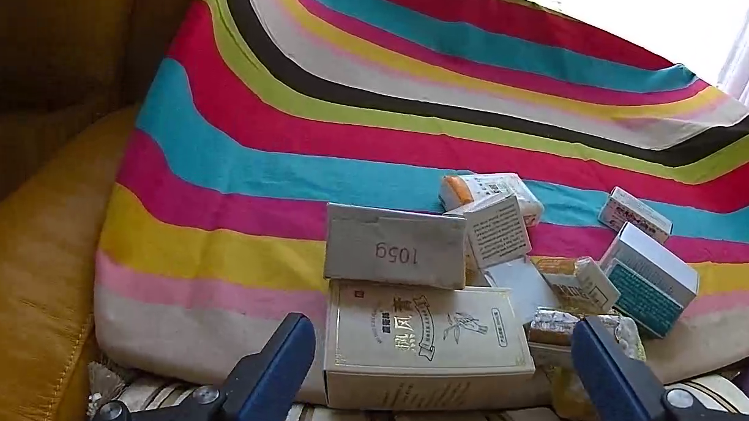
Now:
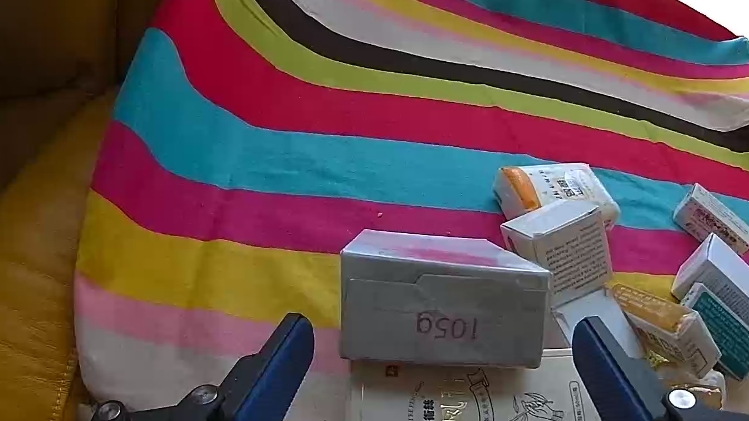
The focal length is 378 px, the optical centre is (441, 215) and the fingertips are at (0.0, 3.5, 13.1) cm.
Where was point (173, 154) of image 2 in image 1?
[183, 162]
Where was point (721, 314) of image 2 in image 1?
[635, 281]
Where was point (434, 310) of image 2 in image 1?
[387, 242]
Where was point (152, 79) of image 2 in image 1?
[167, 99]
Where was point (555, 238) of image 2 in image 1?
[480, 215]
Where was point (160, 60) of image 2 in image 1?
[174, 84]
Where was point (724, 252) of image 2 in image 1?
[639, 236]
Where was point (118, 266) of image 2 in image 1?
[136, 247]
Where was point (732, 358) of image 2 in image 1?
[651, 318]
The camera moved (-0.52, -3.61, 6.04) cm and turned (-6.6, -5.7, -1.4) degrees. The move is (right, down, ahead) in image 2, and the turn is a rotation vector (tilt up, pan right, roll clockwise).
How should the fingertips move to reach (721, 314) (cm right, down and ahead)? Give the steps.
Same point in image 1: (635, 281)
Lens distortion: too large to triangulate
Depth by eye ≈ 18.0 cm
Right of the camera ≈ 17.3 cm
Down from the camera ≈ 6.1 cm
From the fingertips = (right, down, depth) - fingertips = (17.3, 6.1, 18.0) - (0.0, 3.5, 13.1) = (17.3, 2.6, 4.9) cm
Is that point where the fingertips would close? no
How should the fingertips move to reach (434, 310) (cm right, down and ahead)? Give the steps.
Same point in image 1: (387, 242)
Lens distortion: small
Corrected for the turn = (387, 242) rotated by (6.6, 5.7, 1.4) degrees = (425, 197)
Disparity in y = 197 - 310 = -113 px
Pixels from centre = 197 - 215 = -18 px
Depth = (focal length · move down - pixels from centre · move ahead) / disparity = (378 · (-3.61) - (-18) · 6.04) / (-113) = (-1364.58 - (-108.72)) / (-113) = -1255.86 / (-113) = 11.1 cm
Right of the camera = (x - centre x) · depth / focal length = (434 - 441) · 11.1 / 378 = -0.2 cm
Down from the camera = (y - centre y) · depth / focal length = (310 - 215) · 11.1 / 378 = 2.8 cm
From the fingertips = (right, down, depth) - fingertips = (-0.2, 2.8, 11.1) - (0.0, 3.5, 13.1) = (-0.2, -0.7, -2.0) cm
Is that point where the fingertips would close? maybe
